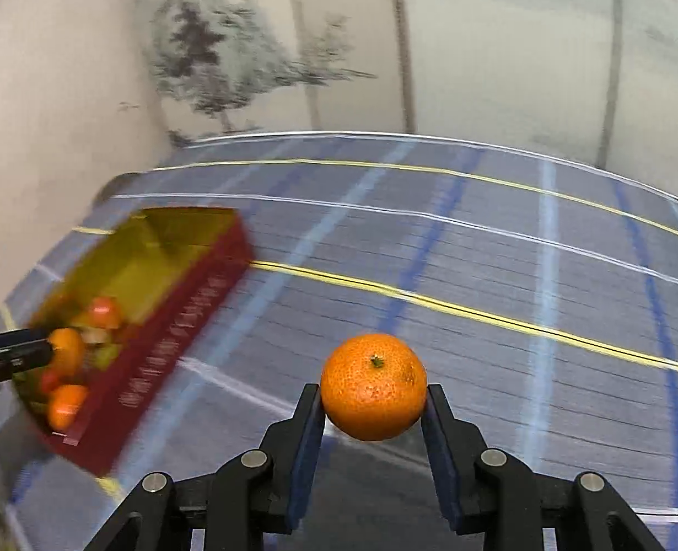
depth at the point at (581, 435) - 133 mm
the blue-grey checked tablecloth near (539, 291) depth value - 217 mm
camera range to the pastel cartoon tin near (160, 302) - no pastel cartoon tin in this image
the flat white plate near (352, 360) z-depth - not in frame
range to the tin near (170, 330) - 215 mm
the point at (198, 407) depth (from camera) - 192 mm
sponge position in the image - no sponge visible
